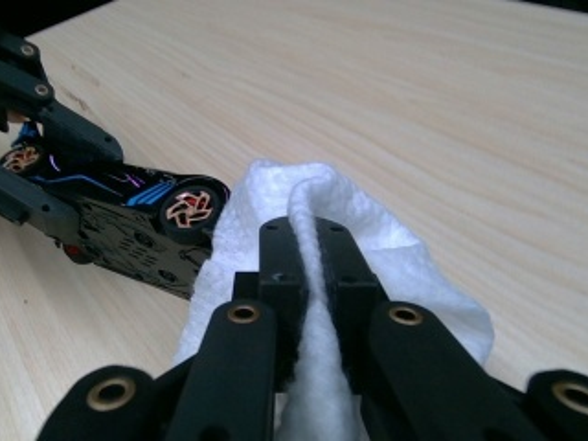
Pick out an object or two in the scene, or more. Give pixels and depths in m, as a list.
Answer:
- white wipe (392, 258): 0.119 m

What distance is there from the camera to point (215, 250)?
120 mm

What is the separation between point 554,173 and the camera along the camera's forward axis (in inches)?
8.80

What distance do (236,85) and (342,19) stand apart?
0.134m

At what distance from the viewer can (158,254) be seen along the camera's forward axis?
0.526 ft

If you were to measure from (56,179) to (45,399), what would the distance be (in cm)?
9.3

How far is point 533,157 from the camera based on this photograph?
233mm

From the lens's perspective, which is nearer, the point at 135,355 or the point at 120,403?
the point at 120,403

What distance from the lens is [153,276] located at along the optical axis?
0.595ft

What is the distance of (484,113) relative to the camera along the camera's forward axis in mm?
262

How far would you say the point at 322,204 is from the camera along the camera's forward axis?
11.9 centimetres

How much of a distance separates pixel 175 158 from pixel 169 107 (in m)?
0.064

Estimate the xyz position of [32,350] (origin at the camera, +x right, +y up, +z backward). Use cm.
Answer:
(-12.1, -6.0, -17.4)

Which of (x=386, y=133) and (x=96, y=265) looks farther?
(x=386, y=133)

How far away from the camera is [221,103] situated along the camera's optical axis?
294mm

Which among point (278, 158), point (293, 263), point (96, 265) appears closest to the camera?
point (293, 263)

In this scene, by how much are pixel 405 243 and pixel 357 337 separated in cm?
5.9

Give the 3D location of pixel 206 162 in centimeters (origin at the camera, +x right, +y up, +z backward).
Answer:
(-5.6, 3.7, -25.2)
